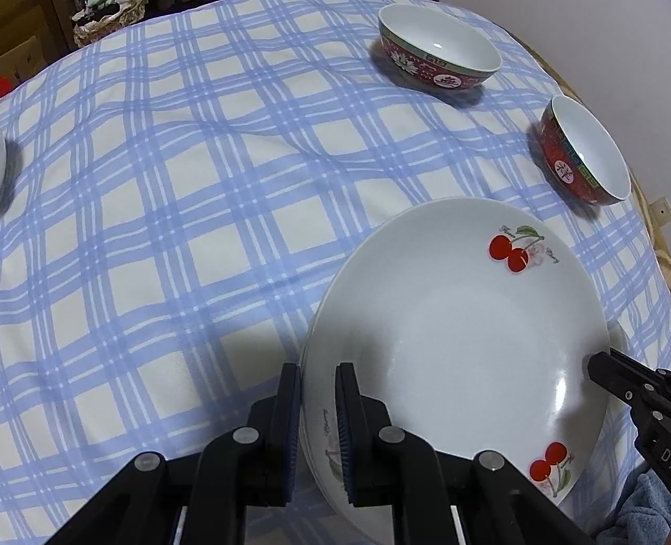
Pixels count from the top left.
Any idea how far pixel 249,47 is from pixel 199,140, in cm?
13.7
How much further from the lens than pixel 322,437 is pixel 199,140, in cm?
6.1
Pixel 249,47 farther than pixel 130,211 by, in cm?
7.1
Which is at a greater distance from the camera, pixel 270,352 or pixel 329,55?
pixel 329,55
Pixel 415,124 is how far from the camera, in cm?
21.3
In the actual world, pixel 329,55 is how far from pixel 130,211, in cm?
21.4
